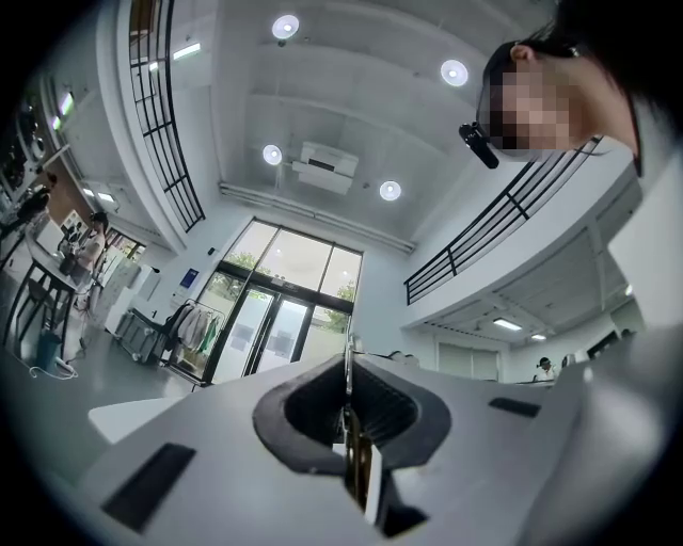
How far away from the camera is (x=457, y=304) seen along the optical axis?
7.985 feet

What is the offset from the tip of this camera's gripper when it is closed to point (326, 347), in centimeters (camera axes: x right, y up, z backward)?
(-39.1, -155.7, -318.3)

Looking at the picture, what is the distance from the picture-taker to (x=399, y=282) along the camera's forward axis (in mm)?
4369

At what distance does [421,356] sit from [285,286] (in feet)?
12.01

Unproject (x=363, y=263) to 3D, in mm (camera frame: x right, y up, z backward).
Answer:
(543, 254, -4400)

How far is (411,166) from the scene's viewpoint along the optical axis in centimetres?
371.5

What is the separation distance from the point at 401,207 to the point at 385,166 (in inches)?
53.32

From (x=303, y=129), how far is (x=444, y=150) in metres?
3.77

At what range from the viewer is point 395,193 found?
11.845 ft

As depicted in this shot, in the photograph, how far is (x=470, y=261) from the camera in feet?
8.27

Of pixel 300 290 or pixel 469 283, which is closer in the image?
pixel 469 283

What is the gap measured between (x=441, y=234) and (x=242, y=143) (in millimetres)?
6369

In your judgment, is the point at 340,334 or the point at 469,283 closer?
the point at 469,283

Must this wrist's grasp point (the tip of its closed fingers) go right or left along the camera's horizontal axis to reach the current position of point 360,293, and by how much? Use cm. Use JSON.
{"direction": "right", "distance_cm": 39.6}

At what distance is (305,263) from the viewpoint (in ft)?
13.74

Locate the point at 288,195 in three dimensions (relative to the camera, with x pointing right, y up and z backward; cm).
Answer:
(-176.8, 249.7, -472.8)

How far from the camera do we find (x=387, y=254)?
4818 mm

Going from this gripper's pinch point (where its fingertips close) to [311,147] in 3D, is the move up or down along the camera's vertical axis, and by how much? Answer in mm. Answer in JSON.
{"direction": "up", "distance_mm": 3123}

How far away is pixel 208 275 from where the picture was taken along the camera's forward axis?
3.15 meters

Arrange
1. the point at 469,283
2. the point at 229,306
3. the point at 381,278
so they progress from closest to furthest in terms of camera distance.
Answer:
the point at 469,283 → the point at 229,306 → the point at 381,278

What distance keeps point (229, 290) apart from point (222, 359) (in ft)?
5.07

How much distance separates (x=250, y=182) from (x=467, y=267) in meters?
6.59

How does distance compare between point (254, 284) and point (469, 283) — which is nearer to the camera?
point (469, 283)

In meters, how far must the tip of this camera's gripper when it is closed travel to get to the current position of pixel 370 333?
3.63

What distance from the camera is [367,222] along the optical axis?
16.480 feet

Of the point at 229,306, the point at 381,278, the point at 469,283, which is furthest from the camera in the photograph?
the point at 381,278

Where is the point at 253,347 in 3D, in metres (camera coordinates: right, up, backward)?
(-1.843, -1.517, -2.866)
